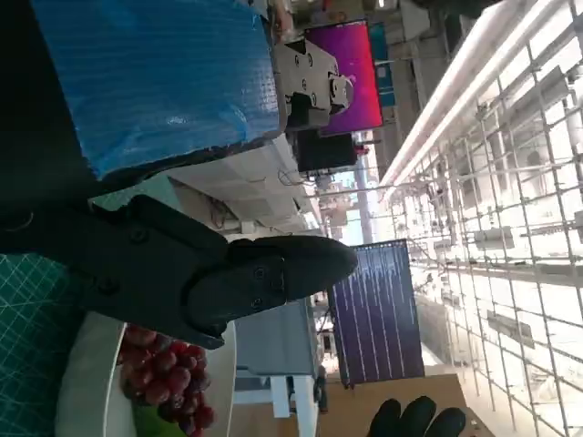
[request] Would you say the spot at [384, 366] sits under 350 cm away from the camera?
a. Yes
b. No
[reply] a
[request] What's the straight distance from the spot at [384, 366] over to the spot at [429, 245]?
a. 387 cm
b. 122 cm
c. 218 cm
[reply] a
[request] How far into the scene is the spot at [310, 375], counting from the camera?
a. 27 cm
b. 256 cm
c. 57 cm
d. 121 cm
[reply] d
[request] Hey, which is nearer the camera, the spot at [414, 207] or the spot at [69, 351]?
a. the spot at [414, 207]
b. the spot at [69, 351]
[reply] b
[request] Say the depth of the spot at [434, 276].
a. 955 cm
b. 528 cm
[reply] b
